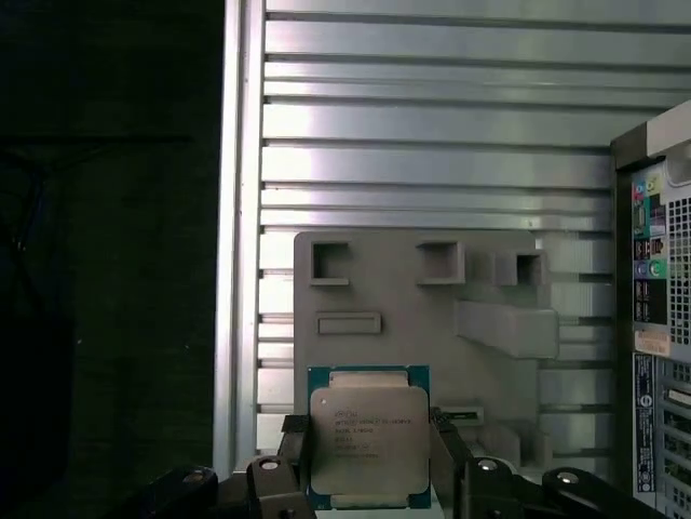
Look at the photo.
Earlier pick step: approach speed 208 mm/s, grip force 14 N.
Which has the larger distance to the camera, the cpu @ x=365, y=438 or the point at x=322, y=316?

The point at x=322, y=316 lies farther out.

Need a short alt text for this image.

Robot gripper holding a processor above a grey fixture.

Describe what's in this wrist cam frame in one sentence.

A gripper holds a CPU over a grey fixture on a slotted metal surface, with the port side of a computer at the right edge and a dark area to the left.

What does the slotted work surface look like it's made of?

Bare metal, probably aluminium

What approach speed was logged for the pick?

208 mm/s

